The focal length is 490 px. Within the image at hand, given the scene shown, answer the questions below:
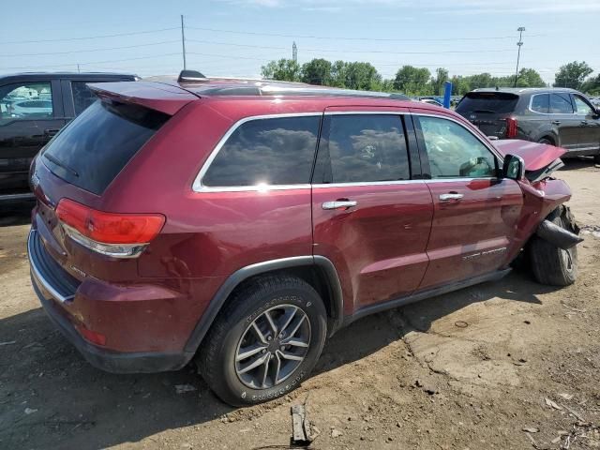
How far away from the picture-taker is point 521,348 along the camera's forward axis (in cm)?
370

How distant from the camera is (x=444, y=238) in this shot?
143 inches

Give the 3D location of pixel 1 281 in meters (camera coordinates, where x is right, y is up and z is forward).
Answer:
(-2.72, -0.52, 4.45)

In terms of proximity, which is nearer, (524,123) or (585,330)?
(585,330)

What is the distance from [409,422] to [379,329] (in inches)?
42.8

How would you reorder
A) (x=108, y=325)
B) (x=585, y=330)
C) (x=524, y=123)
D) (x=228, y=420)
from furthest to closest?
(x=524, y=123) > (x=585, y=330) > (x=228, y=420) > (x=108, y=325)

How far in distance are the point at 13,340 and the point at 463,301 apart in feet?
12.0

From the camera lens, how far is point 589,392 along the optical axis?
10.5ft

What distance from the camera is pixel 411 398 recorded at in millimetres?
3074

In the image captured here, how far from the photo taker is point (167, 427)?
2.73 m

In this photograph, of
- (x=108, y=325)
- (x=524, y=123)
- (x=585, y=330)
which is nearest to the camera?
(x=108, y=325)

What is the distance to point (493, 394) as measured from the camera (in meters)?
3.14

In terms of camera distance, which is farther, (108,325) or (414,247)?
(414,247)

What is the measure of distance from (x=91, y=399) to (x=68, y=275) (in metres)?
0.84

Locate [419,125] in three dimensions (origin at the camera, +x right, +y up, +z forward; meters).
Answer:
(0.85, 0.71, 3.49)

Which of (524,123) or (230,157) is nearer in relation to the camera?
(230,157)

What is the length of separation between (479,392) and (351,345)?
944 mm

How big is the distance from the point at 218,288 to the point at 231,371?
1.75ft

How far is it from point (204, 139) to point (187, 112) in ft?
0.54

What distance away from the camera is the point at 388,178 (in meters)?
3.26

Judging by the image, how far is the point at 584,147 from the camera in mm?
11203

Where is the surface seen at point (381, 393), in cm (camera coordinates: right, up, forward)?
(52, -107, 311)

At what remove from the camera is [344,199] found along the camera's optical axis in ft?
9.64
